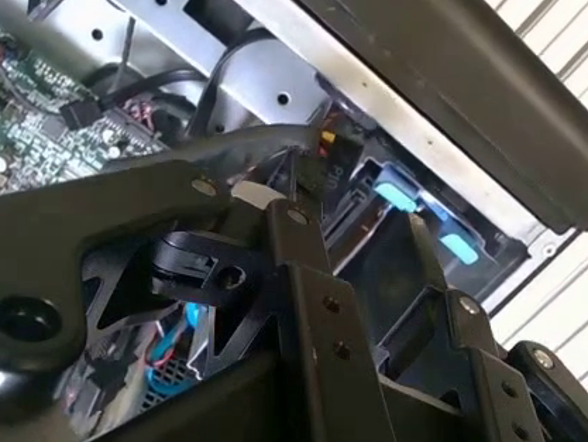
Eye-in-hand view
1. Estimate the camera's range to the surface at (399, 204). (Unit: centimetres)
The surface at (399, 204) has a depth from the camera of 19.4 centimetres.
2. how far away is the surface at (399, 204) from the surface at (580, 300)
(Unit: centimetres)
Straight-line distance, the surface at (580, 300) to the surface at (399, 204): 27.3 centimetres.
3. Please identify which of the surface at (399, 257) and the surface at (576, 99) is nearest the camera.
Between the surface at (399, 257) and the surface at (576, 99), the one more in the foreground is the surface at (399, 257).
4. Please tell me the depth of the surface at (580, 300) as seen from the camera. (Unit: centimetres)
In this image, the depth of the surface at (580, 300) is roughly 39.5 centimetres.
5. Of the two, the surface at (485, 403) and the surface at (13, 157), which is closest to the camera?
Weighing the surface at (485, 403) against the surface at (13, 157) for camera distance, the nearer is the surface at (485, 403).
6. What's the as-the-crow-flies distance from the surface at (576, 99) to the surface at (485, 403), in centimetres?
The 3D distance between the surface at (576, 99) and the surface at (485, 403) comes to 13.1 centimetres.
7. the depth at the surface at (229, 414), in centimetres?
From where the picture was taken, the surface at (229, 414) is about 7.1 centimetres away.
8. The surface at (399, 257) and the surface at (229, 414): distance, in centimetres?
Going straight from the surface at (399, 257) to the surface at (229, 414) covers 7.6 centimetres.
